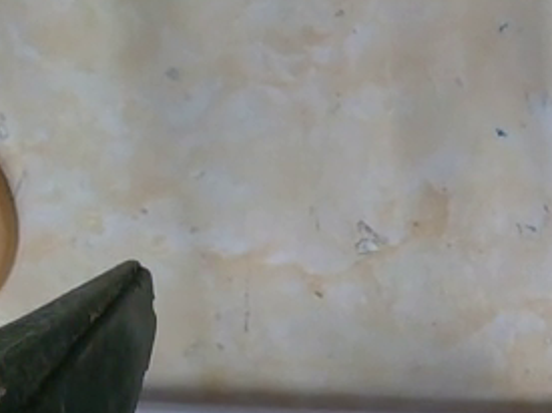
Query: Checking: how far is the point at 37,29 from my camera right now, in meters? Digits only.
Result: 0.314
Query: Depth estimate for the point at 157,281, please. Use meters. Digits only.
Result: 0.319
Query: Out of the point at 99,7 and the point at 538,143, which one is the farther away?
Result: point at 99,7
Query: Say how far the point at 534,69 is from the point at 99,7. Use meters. Digits only.
Result: 0.162
Query: Check: the point at 534,69 nearer than 0.18 metres to camera? (yes/no)
Result: No
